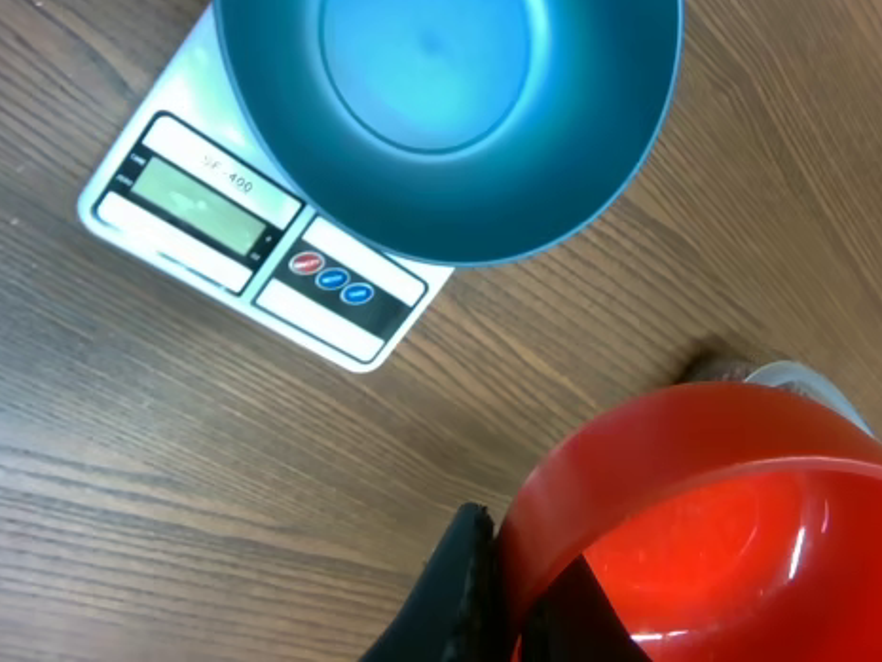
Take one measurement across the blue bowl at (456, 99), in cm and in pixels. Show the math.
Actual span ≈ 15.4 cm
Edge pixels: (251, 122), (661, 122)
Span in pixels = 661 - 251 = 410 px
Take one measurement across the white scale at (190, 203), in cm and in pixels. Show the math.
Actual span ≈ 15.0 cm
Edge pixels: (136, 110), (423, 308)
Span in pixels = sqrt((423 - 136)^2 + (308 - 110)^2) = 349 px
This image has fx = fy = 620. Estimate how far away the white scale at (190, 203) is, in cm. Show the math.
Distance = focal length * actual span / span in pixels = 620 * 15.0 / 349 = 26.6 cm
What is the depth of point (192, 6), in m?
0.258
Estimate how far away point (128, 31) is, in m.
0.252
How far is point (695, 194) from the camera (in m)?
0.397
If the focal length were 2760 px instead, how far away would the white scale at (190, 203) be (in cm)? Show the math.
Distance = focal length * actual span / span in pixels = 2760 * 15.0 / 349 = 118.6 cm
